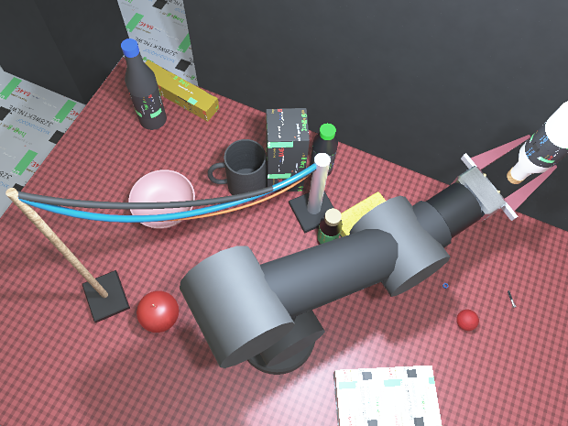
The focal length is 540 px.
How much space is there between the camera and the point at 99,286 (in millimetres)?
964

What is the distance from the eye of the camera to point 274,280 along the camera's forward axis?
70.0 cm

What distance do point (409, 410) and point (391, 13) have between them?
0.831 m

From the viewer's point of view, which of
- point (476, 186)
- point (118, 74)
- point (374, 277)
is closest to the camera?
point (374, 277)

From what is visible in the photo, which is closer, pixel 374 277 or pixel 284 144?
pixel 374 277

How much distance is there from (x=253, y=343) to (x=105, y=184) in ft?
2.028

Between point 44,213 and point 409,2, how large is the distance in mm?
880

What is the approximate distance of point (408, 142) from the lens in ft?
5.153

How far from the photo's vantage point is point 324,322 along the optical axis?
3.347ft

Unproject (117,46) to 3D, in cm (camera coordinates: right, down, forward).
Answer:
(-62.9, -63.1, 205.7)

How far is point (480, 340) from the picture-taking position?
1014 millimetres

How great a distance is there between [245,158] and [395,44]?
472 mm

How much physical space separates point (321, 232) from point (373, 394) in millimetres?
304

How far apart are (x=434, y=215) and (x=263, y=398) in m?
0.439

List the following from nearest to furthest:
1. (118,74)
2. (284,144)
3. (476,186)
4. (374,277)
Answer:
(374,277) < (476,186) < (284,144) < (118,74)

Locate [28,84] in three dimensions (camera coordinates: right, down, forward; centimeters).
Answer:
(-96.2, -48.4, 205.1)

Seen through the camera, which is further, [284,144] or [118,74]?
[118,74]

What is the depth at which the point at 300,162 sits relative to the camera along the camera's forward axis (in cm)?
103.2

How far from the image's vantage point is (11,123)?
1.975 meters

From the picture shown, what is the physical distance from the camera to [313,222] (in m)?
1.093

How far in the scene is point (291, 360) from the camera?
0.954 m

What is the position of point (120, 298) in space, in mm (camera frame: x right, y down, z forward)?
(-305, 159, 1014)
